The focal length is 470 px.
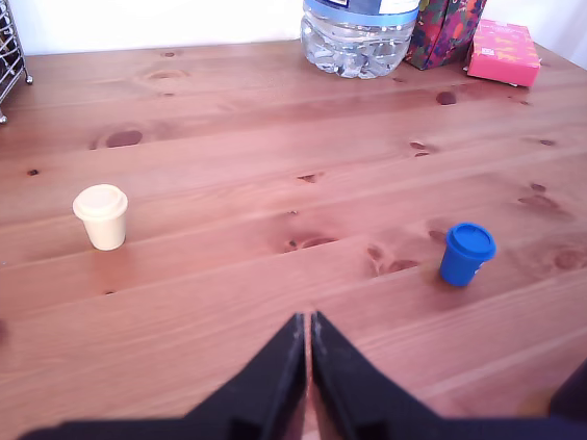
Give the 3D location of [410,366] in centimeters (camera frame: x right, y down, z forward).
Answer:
(7.8, 9.9, 31.6)

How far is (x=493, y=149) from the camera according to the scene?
0.541 meters

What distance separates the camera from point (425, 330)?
340mm

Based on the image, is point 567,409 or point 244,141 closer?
point 567,409

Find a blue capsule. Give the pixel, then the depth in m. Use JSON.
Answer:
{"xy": [466, 254], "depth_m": 0.348}

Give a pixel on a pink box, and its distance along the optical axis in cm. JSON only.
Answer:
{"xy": [503, 52], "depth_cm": 66.8}

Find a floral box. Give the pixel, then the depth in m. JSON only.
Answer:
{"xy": [450, 13], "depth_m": 0.642}

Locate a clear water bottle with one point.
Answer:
[362,17]

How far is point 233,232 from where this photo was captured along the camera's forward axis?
39.4 centimetres

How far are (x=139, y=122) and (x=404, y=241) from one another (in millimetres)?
304

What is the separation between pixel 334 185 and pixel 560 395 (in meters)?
0.251

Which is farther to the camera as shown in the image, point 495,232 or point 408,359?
point 495,232

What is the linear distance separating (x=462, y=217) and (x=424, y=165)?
84 mm

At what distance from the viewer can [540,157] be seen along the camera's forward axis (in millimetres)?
538

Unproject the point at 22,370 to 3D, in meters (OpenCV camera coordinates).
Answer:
(-0.165, 0.092, 0.285)

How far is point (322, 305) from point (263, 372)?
258 millimetres

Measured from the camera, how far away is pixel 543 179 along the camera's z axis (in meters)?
0.503

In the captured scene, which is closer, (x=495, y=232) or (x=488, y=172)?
(x=495, y=232)

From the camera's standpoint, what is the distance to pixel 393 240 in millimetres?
408

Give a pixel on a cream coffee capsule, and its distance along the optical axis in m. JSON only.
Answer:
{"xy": [102, 216], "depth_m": 0.335}

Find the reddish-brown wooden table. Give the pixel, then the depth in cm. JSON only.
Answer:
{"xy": [264, 178], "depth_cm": 45.6}

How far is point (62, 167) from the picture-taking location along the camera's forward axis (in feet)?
1.421

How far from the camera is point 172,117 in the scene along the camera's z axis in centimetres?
52.0
